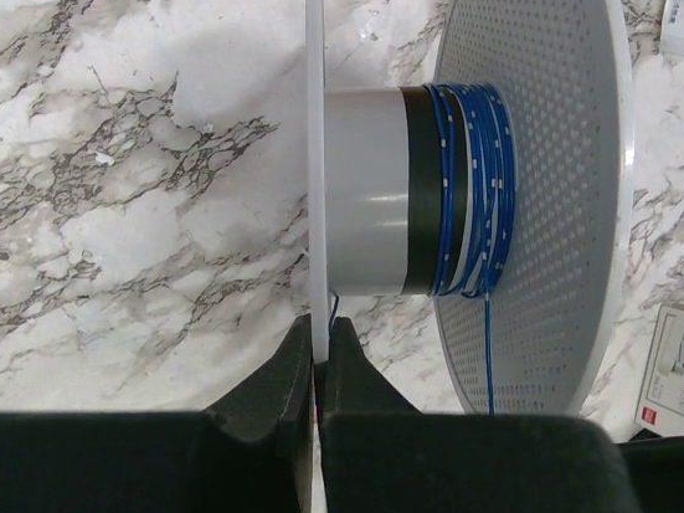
Operator: Find the depth of point (281,177).
A) 28.4 cm B) 57.5 cm C) 7.0 cm D) 14.1 cm
Robot: A
Operator: Tell me the distance from the camera to point (227,281).
A) 13.5 cm B) 28.3 cm C) 59.5 cm
Robot: B
Operator: How much farther away does point (265,80) sit than point (613,213)?
A) 8.0 cm B) 16.3 cm C) 3.9 cm
Robot: B
Operator: Camera distance of point (641,184)?
A) 64.3 cm B) 23.5 cm C) 38.9 cm D) 106.2 cm
Robot: C
